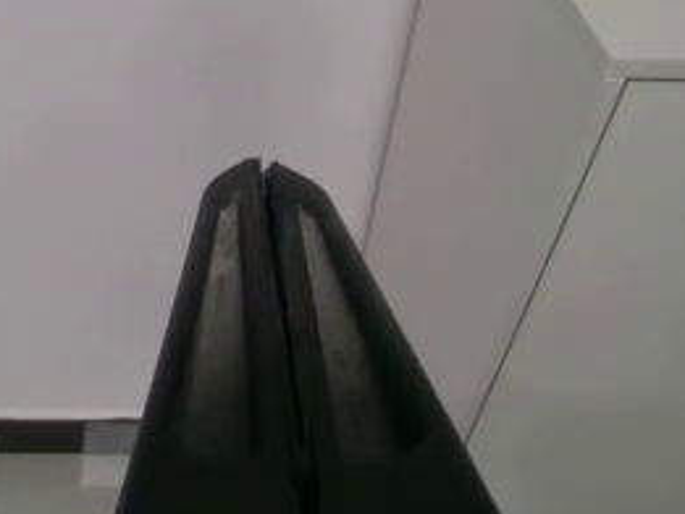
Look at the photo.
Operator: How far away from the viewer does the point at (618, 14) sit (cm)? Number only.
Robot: 37.8
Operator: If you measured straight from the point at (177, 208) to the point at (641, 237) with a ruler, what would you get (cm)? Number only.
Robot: 41.6
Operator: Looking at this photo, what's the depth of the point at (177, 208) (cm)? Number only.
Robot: 72.6
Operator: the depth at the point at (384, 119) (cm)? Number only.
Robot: 69.3
